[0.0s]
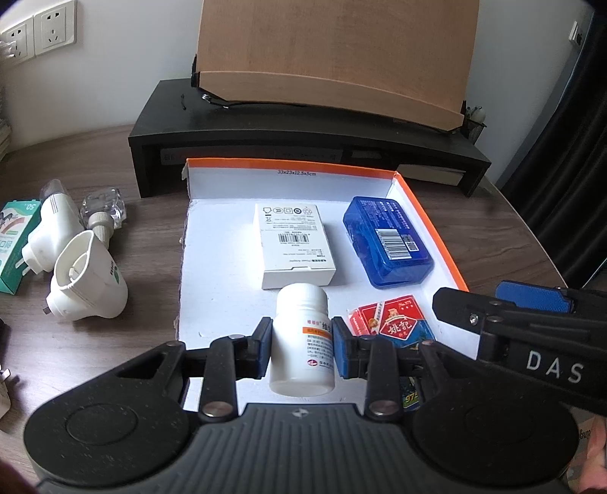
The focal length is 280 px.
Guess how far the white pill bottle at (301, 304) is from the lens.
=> 0.14 m.
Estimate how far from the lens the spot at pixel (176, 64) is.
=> 0.33 m.
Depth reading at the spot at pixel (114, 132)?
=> 0.35 m.
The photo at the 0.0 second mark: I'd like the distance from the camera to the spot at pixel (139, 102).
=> 0.36 m.
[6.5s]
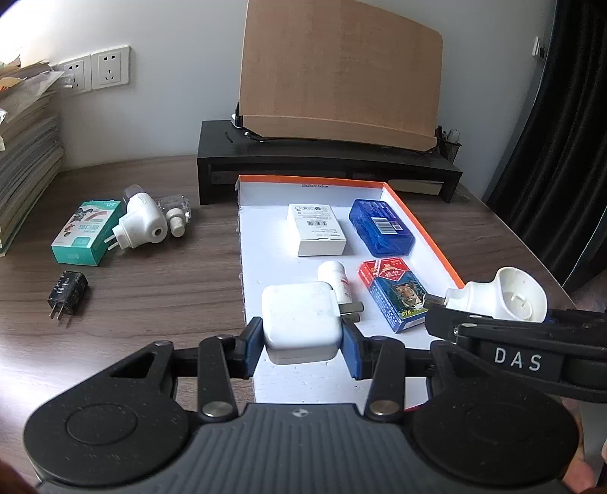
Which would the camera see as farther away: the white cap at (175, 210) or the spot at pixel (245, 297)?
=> The white cap at (175, 210).
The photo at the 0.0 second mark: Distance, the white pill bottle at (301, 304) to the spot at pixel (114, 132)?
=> 0.43 m.
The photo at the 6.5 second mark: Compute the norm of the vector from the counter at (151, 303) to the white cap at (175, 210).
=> 0.13 m.
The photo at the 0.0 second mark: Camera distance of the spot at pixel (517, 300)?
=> 0.15 m.
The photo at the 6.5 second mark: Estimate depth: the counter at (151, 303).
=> 0.26 m.
